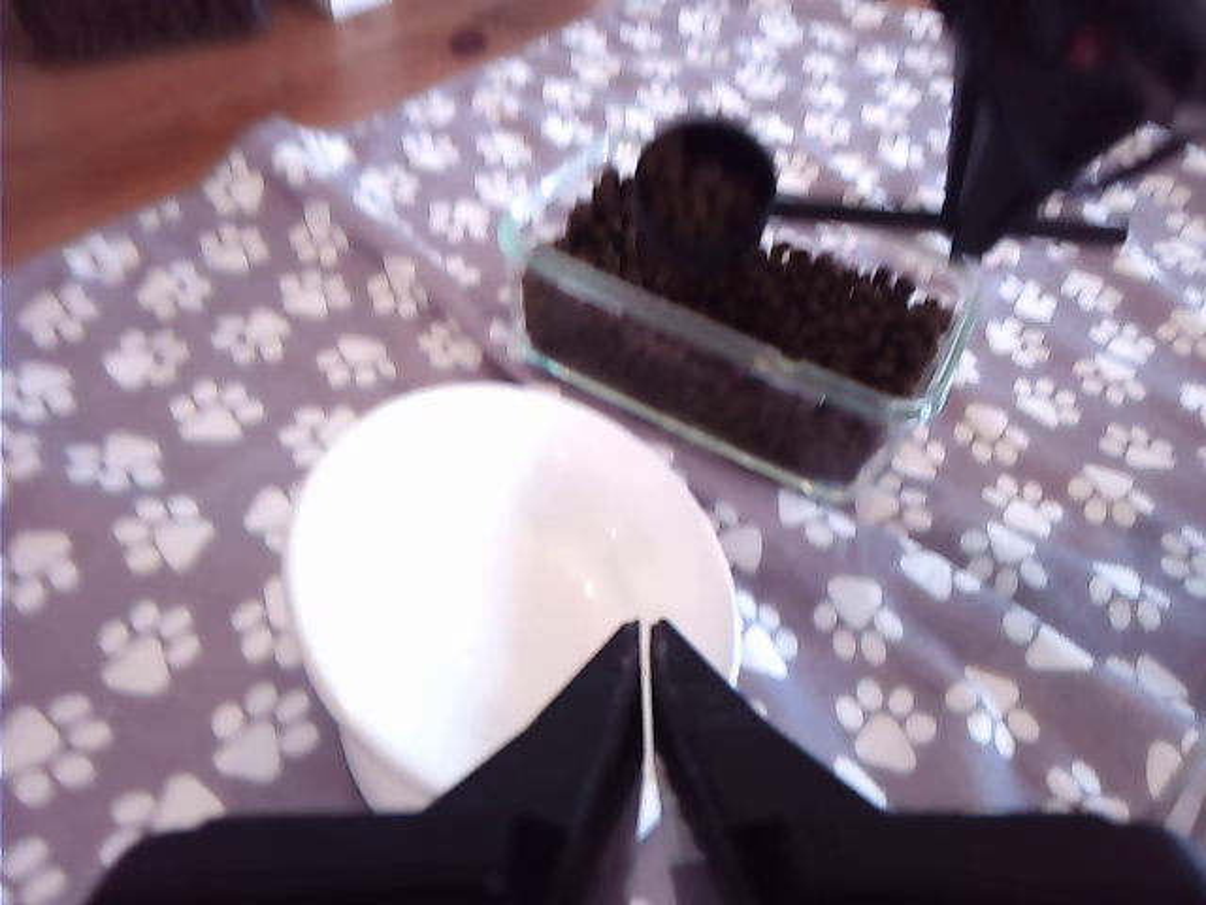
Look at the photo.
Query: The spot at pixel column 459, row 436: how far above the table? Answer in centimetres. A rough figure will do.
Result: Around 7 cm
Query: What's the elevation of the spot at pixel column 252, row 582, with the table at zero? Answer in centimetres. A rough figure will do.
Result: Around 0 cm
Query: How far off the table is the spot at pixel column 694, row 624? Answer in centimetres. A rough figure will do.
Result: Around 5 cm
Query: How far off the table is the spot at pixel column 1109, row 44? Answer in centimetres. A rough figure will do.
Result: Around 19 cm
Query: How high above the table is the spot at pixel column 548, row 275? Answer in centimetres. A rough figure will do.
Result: Around 6 cm
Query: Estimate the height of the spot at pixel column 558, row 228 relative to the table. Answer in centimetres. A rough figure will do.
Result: Around 5 cm
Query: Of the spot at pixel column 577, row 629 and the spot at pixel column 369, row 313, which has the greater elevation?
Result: The spot at pixel column 577, row 629
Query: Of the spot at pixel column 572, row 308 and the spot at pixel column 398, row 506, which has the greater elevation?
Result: The spot at pixel column 398, row 506
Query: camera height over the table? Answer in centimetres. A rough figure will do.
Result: Around 27 cm
